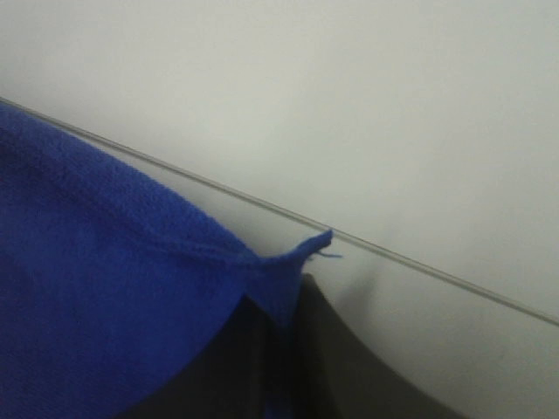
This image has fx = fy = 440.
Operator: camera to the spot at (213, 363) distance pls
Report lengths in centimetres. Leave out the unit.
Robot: 7.6
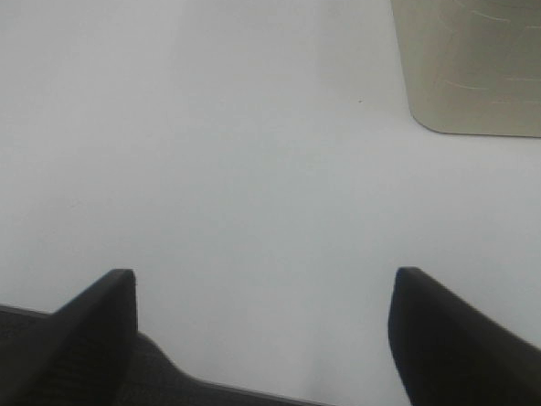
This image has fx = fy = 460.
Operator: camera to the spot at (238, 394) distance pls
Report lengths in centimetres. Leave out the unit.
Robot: 30.3
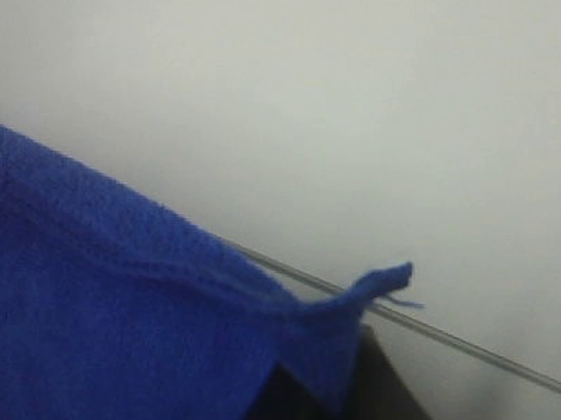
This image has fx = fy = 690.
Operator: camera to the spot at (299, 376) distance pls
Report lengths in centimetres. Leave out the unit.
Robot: 9.8
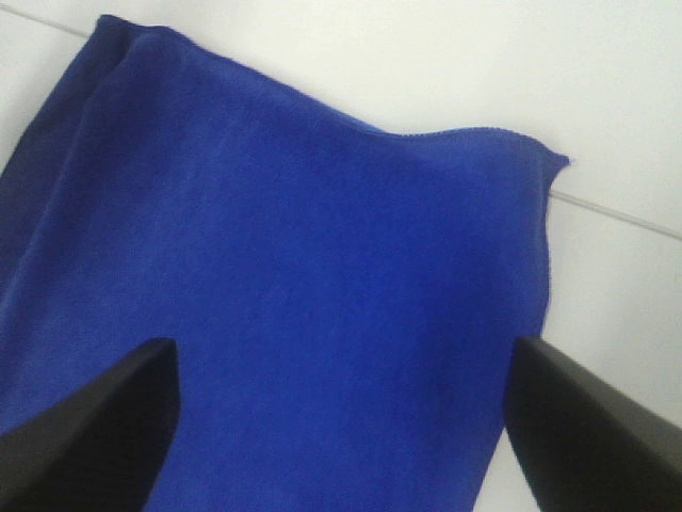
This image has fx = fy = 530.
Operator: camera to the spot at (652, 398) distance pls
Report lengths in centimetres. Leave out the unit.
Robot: 22.8
